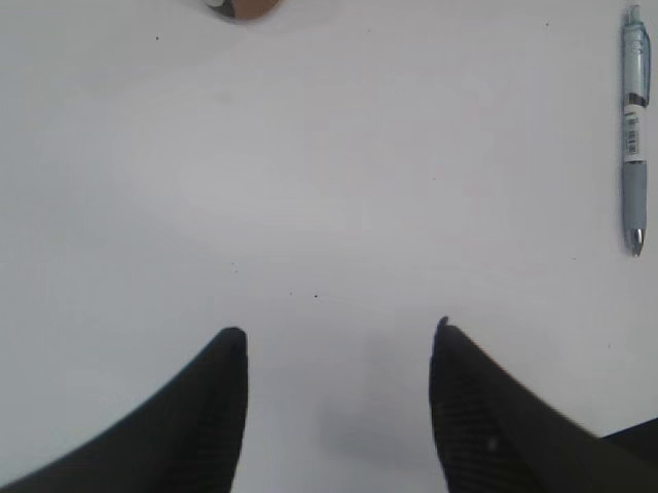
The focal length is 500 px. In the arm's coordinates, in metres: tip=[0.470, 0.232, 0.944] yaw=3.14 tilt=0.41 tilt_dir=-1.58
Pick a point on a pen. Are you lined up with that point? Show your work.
Pen: at (635, 38)
Spot straight below the gripper: (332, 294)
Gap right in the picture ≈ 0.179 m
Gap up in the picture ≈ 0.153 m
Picture right, in the arm's axes = (cos(yaw), sin(yaw)) = (cos(3.14), sin(3.14)) = (-1.000, 0.002)
Picture up, in the arm's axes = (-sin(yaw), cos(yaw)) = (-0.002, -1.000)
Move = gap right × picture right + gap up × picture up = 0.179 × (-1.000, 0.002) + 0.153 × (-0.002, -1.000) = (-0.179, -0.153) m
Target = tip + move = (0.470, 0.232) + (-0.179, -0.153) = (0.291, 0.079) m
Distance to move = √((-0.179)² + (-0.153)²) = 0.235 m
Lined up (within 0.02 m)? 0.235 ≥ 0.02, so no
